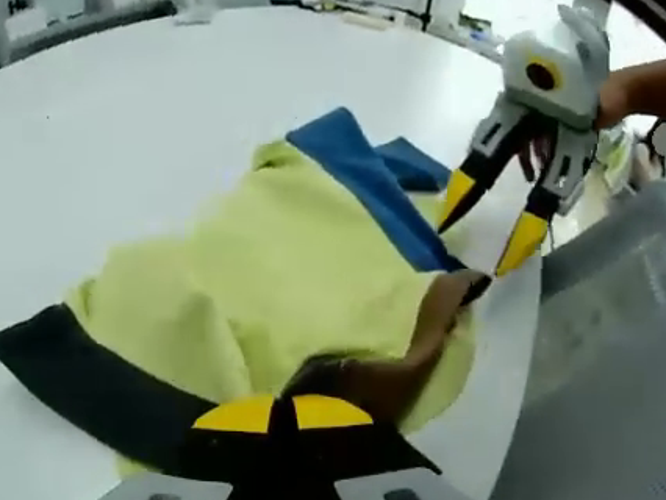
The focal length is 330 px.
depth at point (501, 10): 3709 millimetres
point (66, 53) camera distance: 502 millimetres
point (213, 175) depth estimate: 270 millimetres
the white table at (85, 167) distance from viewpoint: 243 millimetres
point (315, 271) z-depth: 220 millimetres
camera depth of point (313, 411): 93 millimetres
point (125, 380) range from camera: 122 millimetres
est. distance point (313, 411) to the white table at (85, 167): 301 millimetres
